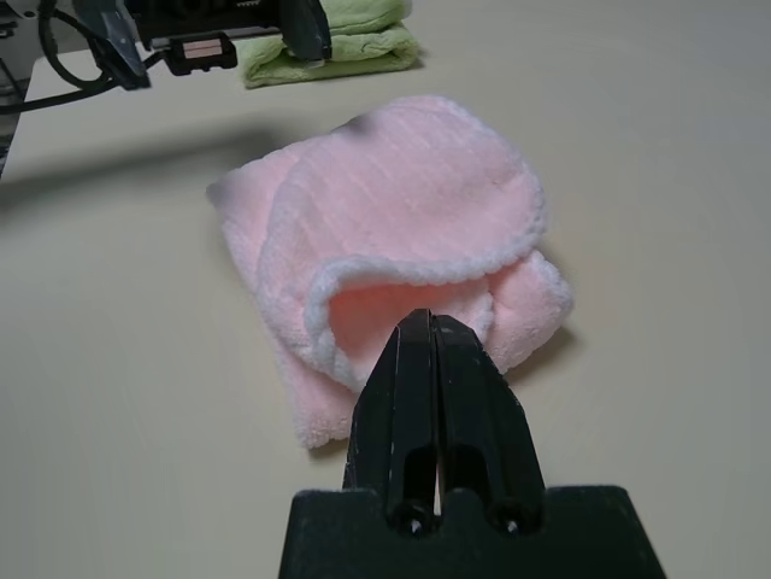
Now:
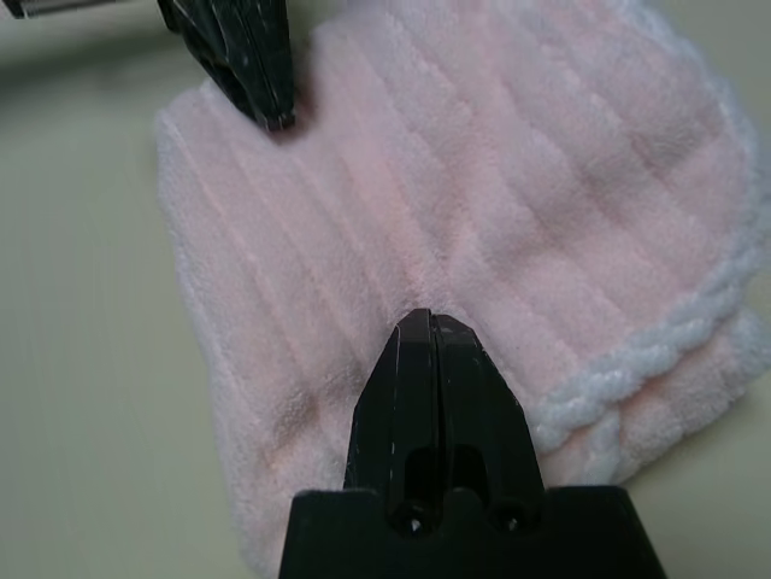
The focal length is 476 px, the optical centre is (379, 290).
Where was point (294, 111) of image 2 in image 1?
hidden
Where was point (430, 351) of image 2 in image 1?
on the gripper
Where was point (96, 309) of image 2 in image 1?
[156, 330]
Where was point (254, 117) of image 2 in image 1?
hidden
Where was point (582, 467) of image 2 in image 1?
hidden
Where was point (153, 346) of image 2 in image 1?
[198, 348]
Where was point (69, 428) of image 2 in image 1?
[143, 397]
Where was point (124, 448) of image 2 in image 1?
[183, 405]
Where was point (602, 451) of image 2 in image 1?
hidden
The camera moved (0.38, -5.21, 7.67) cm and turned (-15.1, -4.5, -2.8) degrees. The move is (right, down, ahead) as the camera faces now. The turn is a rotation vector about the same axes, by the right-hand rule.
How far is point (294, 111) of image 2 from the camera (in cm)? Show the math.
In image 1: hidden, so can't triangulate
Estimated depth ~ 18.8 cm
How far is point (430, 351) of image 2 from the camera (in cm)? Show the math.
In image 1: it moves with the camera, so can't triangulate
Estimated depth ~ 12.8 cm
